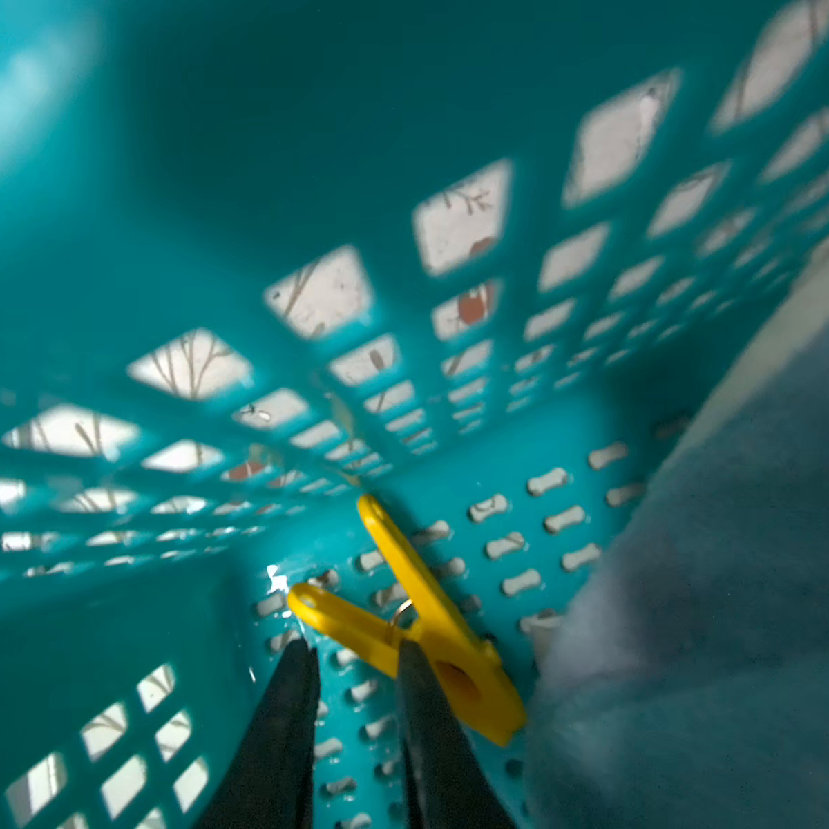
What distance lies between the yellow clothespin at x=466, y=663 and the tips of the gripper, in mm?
Around 28 mm to the yellow clothespin at x=466, y=663.
